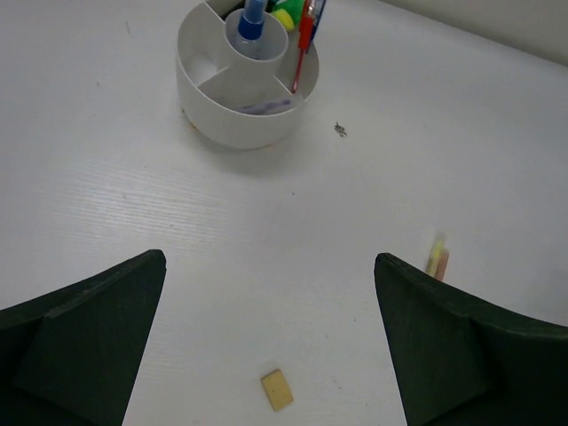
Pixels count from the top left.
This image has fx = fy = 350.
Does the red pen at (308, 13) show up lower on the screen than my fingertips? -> No.
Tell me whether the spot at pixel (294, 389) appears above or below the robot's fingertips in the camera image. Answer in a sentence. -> The spot at pixel (294, 389) appears below the robot's fingertips in the camera image.
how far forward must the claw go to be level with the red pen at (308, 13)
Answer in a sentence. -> The fingertips would draw level with the red pen at (308, 13) after a forward move of 302 mm.
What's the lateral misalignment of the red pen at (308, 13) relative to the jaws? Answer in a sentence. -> The side-to-side move that centers the gripper on the red pen at (308, 13) is 32 mm to the right.
